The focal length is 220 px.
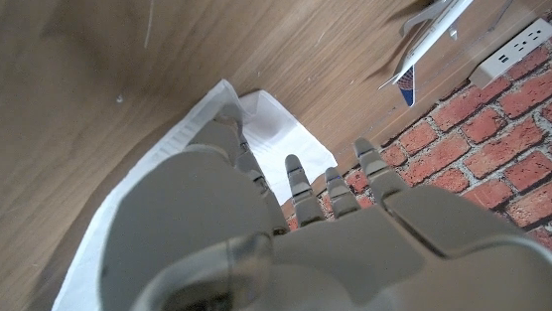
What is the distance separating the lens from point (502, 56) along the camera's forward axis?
511mm

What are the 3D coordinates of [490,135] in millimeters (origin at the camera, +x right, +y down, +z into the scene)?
(559, -46, 570)

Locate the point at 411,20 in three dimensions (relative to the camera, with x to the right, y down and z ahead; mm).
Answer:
(111, -101, 184)

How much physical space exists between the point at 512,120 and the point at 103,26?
814mm

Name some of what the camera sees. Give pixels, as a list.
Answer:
- cloth (264,131)

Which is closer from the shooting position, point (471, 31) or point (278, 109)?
point (278, 109)

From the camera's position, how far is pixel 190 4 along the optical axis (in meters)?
0.085

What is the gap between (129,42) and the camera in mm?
83

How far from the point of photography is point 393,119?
1.523 ft

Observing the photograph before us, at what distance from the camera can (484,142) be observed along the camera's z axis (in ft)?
1.878

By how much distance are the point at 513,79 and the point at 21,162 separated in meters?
0.875

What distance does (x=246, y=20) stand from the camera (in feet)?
0.338

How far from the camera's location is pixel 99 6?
0.071 m

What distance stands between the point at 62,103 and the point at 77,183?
0.167 ft

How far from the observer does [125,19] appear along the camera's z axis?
78mm

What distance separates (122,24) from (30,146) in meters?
0.061

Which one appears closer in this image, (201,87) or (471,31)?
(201,87)

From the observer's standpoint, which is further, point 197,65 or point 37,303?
point 37,303
